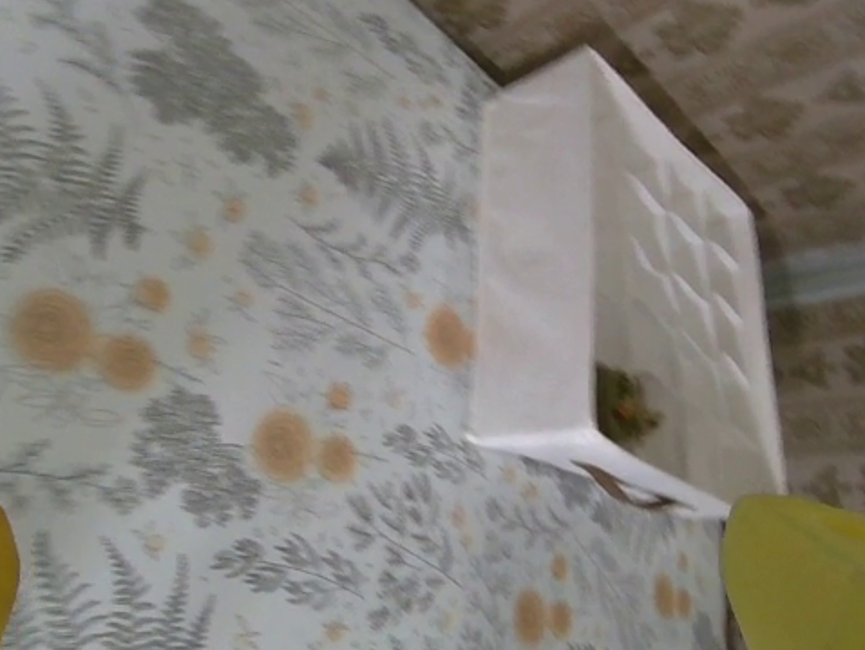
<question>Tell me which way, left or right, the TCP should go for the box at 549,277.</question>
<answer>Right</answer>
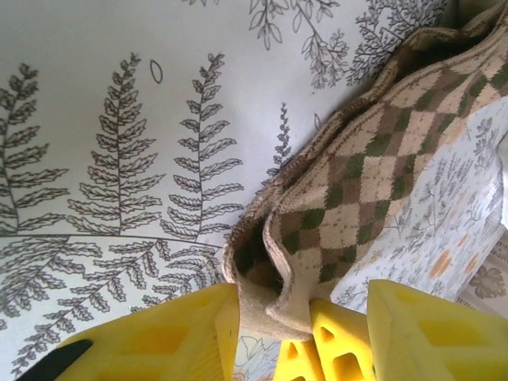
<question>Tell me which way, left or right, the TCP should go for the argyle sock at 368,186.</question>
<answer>Right</answer>
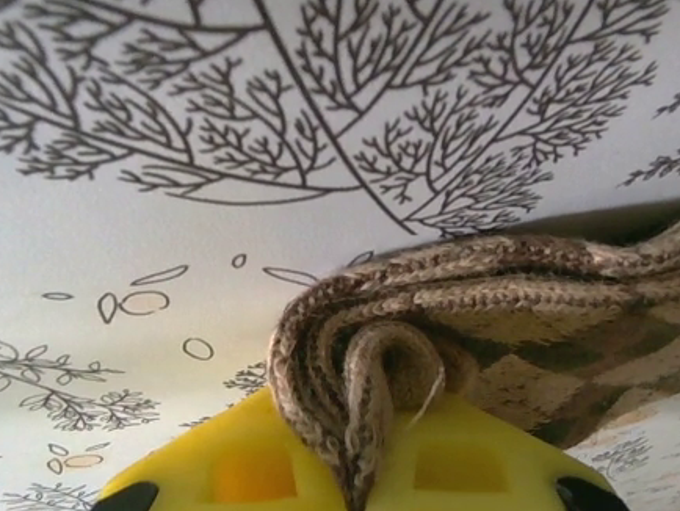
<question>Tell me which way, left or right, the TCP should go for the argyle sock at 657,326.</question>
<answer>Right</answer>
